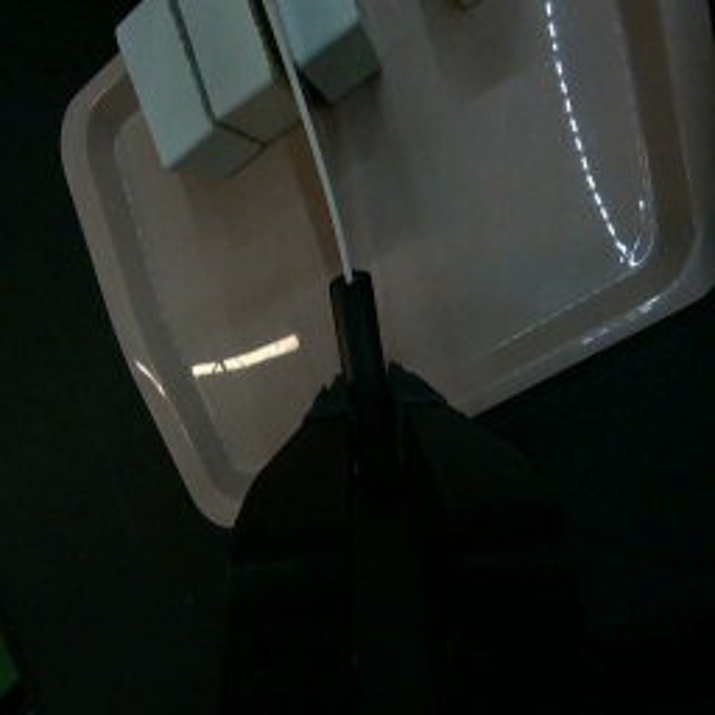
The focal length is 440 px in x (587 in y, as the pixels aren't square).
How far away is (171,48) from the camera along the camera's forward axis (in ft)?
0.455

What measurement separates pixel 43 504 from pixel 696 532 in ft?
1.009

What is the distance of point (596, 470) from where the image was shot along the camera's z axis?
171mm

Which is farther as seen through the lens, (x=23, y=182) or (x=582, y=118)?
(x=23, y=182)

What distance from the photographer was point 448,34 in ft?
0.525

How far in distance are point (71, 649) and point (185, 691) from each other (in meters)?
0.072

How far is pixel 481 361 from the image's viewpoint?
0.172 metres

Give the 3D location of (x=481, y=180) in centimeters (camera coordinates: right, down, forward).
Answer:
(4.7, -5.0, 16.4)

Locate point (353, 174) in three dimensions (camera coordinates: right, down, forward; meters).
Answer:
(-0.001, -0.055, 0.174)

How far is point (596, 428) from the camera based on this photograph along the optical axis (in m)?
0.169

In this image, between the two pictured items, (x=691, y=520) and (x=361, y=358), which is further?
(x=691, y=520)

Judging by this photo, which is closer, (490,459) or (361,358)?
(490,459)

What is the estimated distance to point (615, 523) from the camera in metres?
0.172

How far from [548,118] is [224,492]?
0.173 meters

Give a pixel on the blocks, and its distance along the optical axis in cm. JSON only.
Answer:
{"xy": [196, 71], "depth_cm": 14.1}

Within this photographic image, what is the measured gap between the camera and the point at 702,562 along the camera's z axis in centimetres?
16.5

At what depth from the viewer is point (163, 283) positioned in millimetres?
197
